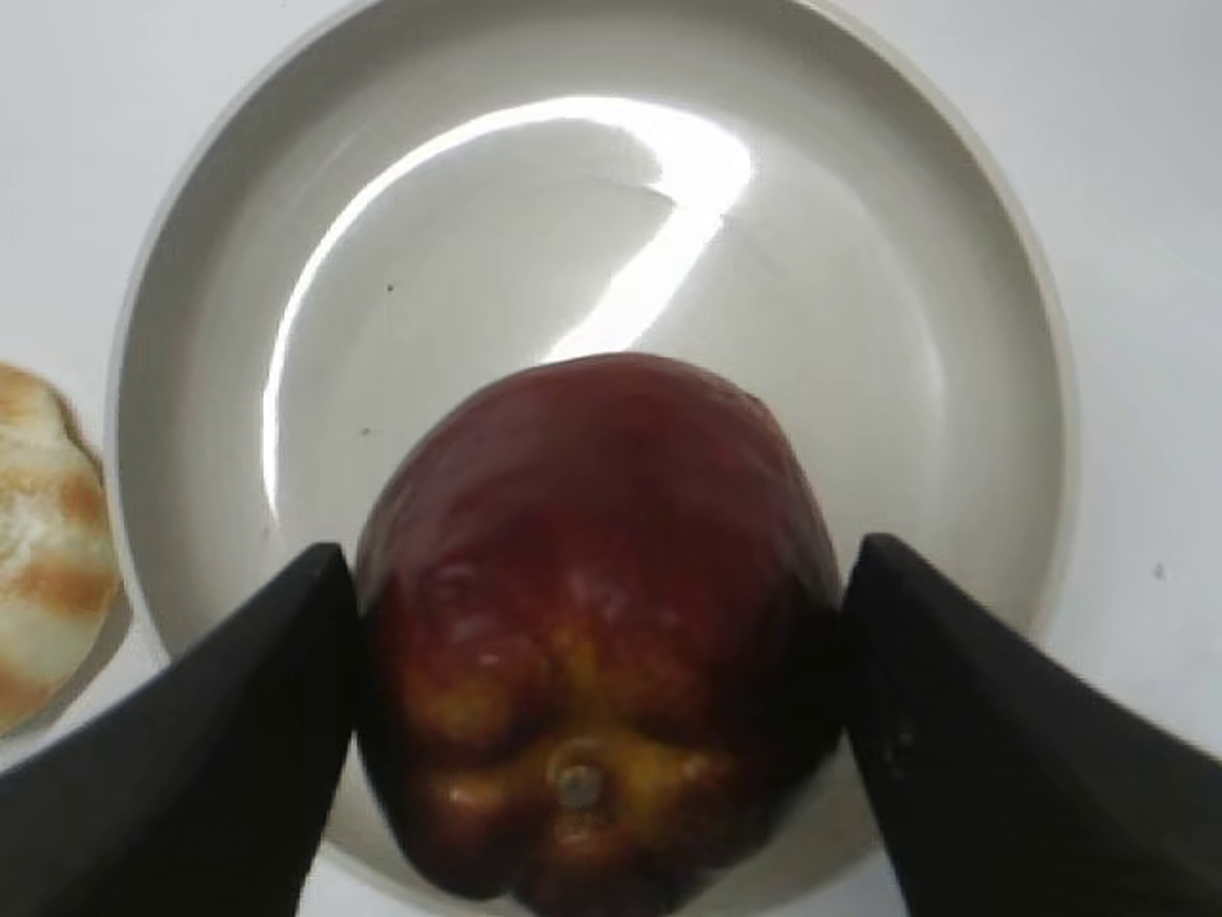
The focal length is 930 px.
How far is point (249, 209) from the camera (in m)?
0.22
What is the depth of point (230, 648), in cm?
9.2
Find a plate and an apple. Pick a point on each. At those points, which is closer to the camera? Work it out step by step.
Plate: at (917, 325), depth ≈ 20.6 cm
Apple: at (598, 612), depth ≈ 9.4 cm
Compare the depths: 9.4 < 20.6
Answer: apple
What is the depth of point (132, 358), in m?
0.21
